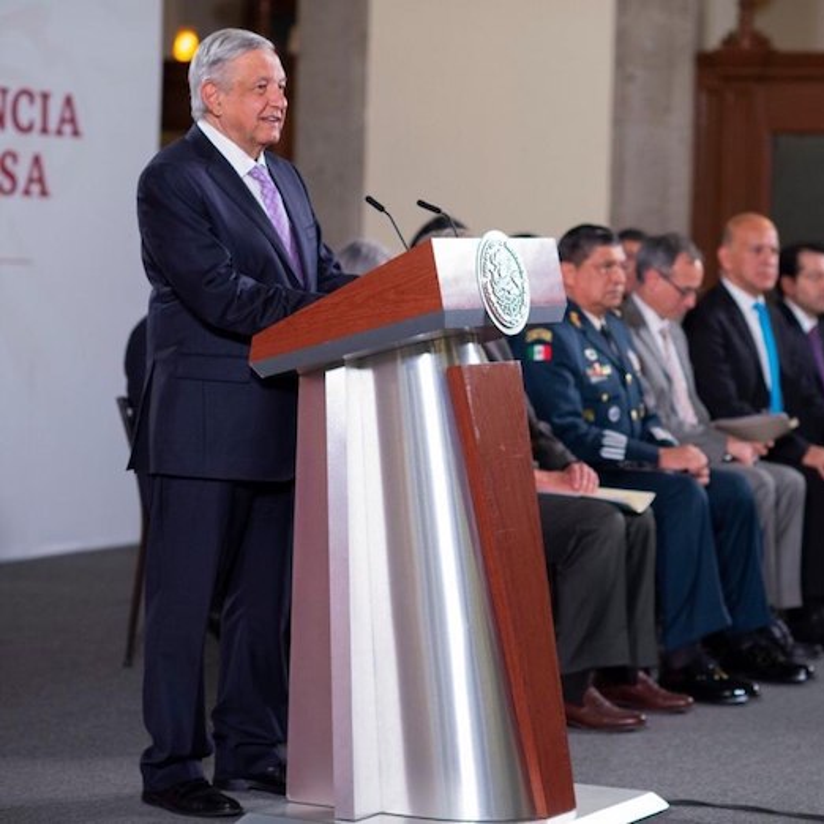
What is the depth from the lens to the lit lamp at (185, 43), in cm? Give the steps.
Edges: (185, 27), (185, 62)
Real size across the view ≈ 22.5 cm
Apparent size = 62 - 27 = 35 px
Focal length ≈ 3270 px
Distance = focal length × real size / apparent size = 3270 × 22.5 / 35 = 2102.1 cm
